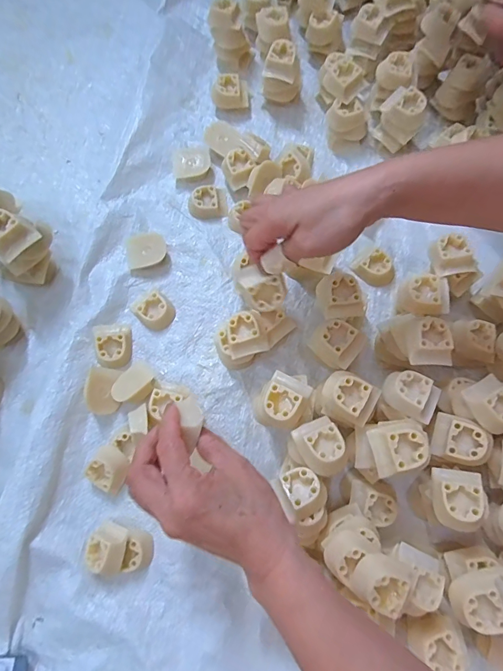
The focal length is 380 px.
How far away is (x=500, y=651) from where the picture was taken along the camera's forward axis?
316 mm

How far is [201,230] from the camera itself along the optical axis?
0.452 m

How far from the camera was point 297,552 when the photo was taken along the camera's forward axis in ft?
0.806

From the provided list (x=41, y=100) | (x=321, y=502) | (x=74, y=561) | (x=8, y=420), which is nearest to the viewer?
(x=321, y=502)

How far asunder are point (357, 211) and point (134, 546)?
352 millimetres

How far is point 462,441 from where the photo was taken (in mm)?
334

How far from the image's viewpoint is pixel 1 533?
1.126 ft

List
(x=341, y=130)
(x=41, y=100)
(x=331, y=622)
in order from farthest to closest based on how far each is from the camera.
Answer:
(x=41, y=100), (x=341, y=130), (x=331, y=622)

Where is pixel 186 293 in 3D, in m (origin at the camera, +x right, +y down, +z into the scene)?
(-0.074, -0.047, 0.435)

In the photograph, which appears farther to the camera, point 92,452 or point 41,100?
point 41,100

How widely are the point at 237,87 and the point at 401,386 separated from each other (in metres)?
0.400

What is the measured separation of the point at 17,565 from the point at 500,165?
0.490 m

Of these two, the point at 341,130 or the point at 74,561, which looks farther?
the point at 341,130

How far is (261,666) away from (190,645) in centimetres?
6.6

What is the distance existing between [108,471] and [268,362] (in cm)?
19.0

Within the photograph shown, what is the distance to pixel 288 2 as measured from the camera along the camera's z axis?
0.513 m

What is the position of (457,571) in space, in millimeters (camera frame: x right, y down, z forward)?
(179, 206, 333)

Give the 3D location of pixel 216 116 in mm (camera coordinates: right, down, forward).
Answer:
(-45, -282, 491)

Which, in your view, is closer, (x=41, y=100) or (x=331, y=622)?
(x=331, y=622)

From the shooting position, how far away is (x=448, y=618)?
1.073ft

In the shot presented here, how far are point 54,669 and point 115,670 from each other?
0.056 metres

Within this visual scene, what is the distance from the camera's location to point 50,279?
1.439ft

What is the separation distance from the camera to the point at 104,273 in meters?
0.436
